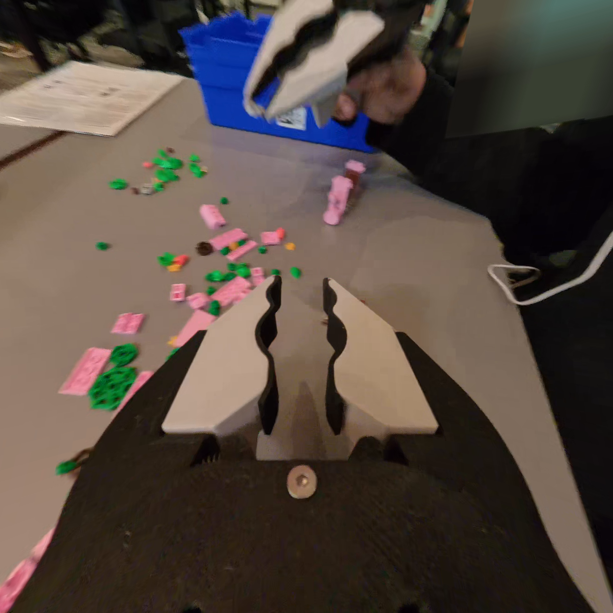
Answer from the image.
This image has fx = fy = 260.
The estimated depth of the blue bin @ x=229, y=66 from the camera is three hundred forty millimetres.
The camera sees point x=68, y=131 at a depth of three hundred sixty-three millimetres.
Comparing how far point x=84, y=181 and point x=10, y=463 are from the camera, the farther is point x=84, y=181.
